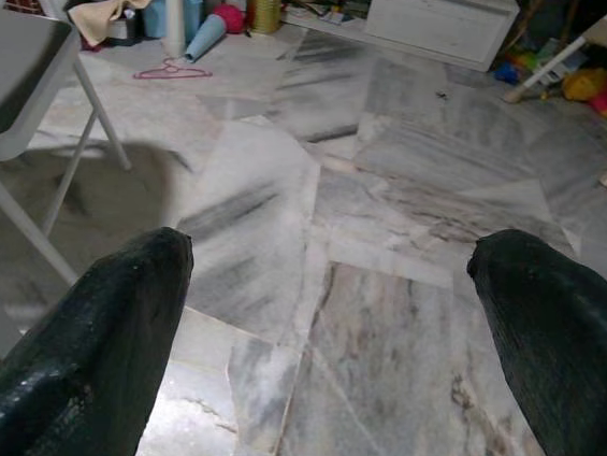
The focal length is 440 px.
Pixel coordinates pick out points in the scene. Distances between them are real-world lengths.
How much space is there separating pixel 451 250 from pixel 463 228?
0.336 ft

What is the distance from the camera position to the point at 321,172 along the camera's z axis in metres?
1.25

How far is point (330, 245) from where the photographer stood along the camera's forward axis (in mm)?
1076

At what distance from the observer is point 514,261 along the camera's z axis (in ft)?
0.28

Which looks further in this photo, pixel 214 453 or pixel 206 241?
pixel 206 241

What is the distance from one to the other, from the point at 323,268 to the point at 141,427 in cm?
95.3

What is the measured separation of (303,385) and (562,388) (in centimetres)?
81.7

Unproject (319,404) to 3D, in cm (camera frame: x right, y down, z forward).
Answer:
(3.0, 33.2, 82.1)

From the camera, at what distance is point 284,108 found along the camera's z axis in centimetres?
143.0

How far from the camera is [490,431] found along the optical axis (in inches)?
33.35

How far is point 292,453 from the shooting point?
0.76m

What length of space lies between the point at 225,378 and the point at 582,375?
0.82 meters

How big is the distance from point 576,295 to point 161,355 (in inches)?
2.95

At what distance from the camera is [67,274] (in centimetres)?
77.9

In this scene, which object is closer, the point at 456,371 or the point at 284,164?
the point at 456,371

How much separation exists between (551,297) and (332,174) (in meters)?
1.19

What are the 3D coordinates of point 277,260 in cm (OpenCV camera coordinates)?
(-6.0, 7.6, 101.7)

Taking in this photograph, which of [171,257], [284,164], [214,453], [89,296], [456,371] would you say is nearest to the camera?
[89,296]

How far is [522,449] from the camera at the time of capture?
2.747 ft

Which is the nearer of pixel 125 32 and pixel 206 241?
pixel 206 241

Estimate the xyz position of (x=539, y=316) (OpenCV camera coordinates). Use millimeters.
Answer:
(41, 15, 75)

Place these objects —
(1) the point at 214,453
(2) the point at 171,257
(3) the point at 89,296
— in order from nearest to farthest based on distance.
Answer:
1. (3) the point at 89,296
2. (2) the point at 171,257
3. (1) the point at 214,453

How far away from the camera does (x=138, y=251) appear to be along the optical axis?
78 millimetres
